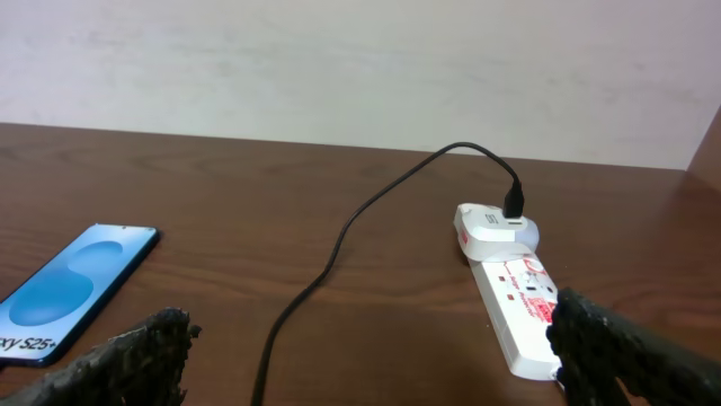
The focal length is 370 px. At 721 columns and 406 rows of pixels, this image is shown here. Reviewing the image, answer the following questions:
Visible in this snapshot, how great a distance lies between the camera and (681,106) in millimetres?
574

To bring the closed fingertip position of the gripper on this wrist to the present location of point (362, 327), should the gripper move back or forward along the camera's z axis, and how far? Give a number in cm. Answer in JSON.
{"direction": "forward", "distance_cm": 20.3}

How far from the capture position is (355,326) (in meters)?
0.30

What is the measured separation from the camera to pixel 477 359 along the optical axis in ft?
0.92

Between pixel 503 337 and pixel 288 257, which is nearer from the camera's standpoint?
pixel 503 337

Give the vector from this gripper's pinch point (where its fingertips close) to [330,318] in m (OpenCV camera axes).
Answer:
(-0.022, 0.063, 0.209)

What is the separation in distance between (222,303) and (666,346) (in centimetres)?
30.3

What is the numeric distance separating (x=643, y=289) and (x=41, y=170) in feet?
2.37

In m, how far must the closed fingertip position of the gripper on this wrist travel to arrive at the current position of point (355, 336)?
0.21

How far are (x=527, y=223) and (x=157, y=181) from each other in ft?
1.45

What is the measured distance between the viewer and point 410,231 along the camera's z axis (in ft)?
1.36

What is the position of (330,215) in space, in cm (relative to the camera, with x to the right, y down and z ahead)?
(-3.1, 1.7, 43.2)

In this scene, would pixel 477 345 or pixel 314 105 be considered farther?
pixel 314 105

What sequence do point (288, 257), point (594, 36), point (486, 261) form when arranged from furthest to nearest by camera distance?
point (594, 36), point (288, 257), point (486, 261)

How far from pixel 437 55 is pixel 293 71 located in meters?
0.22

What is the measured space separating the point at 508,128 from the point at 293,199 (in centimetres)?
37.6

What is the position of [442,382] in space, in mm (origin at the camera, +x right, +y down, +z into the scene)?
(61, 130, 261)

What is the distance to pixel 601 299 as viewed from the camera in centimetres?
34.3

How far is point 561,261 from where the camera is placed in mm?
390

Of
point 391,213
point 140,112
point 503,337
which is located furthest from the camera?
point 140,112

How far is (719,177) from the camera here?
1.893 feet

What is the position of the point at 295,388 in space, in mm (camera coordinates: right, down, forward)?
(-42, 129, 250)

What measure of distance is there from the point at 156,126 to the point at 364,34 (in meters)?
0.38

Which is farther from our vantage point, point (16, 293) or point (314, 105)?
point (314, 105)

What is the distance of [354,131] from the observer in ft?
2.00

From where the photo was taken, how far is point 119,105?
598 millimetres

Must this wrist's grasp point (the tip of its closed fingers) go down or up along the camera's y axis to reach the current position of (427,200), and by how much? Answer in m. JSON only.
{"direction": "up", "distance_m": 0.036}
